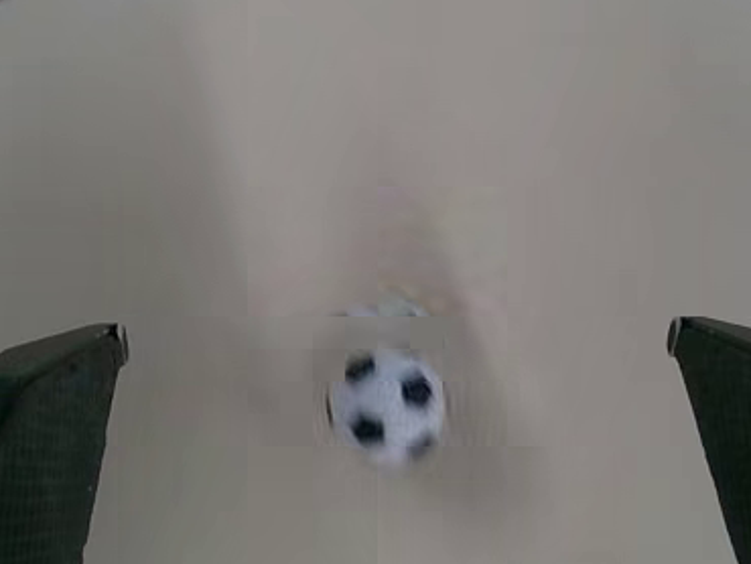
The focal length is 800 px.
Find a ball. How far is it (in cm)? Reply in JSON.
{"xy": [388, 396], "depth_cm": 16.9}
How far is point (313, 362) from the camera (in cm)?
17.4
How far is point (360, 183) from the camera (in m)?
0.210
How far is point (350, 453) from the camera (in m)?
0.160
